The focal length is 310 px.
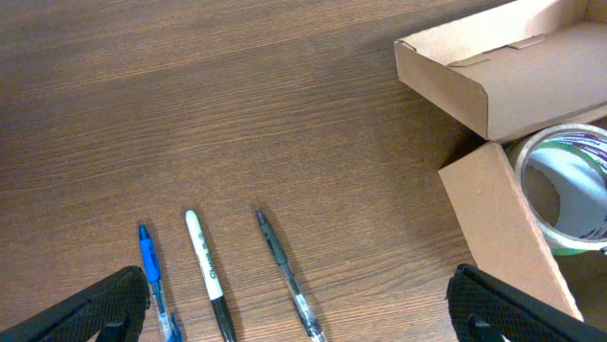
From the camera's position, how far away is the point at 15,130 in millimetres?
343

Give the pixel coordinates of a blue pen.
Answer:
(149, 272)

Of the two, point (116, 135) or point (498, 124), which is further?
point (116, 135)

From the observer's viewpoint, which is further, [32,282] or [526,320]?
[32,282]

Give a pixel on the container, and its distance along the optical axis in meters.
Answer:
(494, 219), 0.229 meters

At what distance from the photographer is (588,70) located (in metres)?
0.242

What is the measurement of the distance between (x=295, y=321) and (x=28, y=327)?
0.828 ft

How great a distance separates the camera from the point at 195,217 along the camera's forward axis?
0.989 feet

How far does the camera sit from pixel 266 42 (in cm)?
34.2

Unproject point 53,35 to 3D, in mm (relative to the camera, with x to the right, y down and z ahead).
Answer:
(-296, -160, 364)

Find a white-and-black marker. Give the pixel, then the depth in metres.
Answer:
(204, 267), 0.287 metres

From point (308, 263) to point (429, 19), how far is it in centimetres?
28.6

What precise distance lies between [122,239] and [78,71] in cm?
20.2

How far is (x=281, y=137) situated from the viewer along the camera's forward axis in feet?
1.047

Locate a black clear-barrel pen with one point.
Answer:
(285,270)

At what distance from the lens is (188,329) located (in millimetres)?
288

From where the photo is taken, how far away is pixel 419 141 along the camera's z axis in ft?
1.012

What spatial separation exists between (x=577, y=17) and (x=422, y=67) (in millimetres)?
202

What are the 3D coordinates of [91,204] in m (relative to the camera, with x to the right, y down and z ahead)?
(-0.220, 0.035, 0.319)

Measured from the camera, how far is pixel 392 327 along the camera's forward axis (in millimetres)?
277

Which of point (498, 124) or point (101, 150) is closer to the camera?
point (498, 124)
